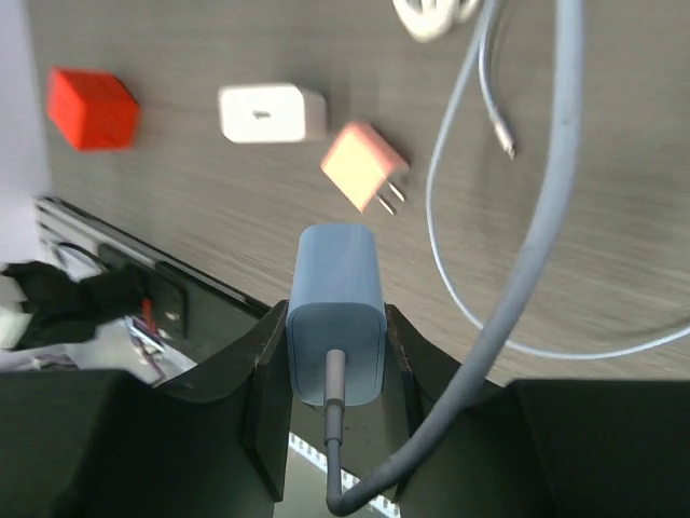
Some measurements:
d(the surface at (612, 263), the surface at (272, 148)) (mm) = 260
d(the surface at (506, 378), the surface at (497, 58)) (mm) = 196
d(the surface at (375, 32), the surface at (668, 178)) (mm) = 189
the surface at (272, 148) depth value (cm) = 35
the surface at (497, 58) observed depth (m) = 0.23
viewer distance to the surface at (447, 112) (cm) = 26
